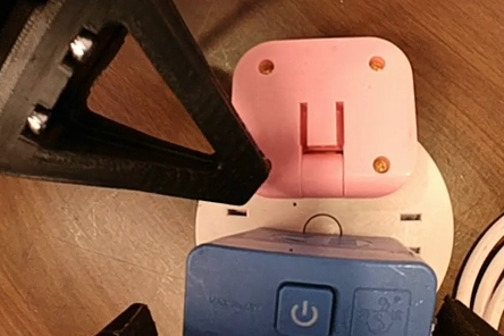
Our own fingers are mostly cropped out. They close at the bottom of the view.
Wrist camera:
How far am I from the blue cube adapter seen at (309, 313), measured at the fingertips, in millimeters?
19 mm.
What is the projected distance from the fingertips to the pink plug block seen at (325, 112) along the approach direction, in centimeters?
6.1 cm.
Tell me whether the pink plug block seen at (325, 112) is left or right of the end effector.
Right.
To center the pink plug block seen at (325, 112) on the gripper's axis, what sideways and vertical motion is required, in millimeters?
Right 10 mm; up 37 mm.
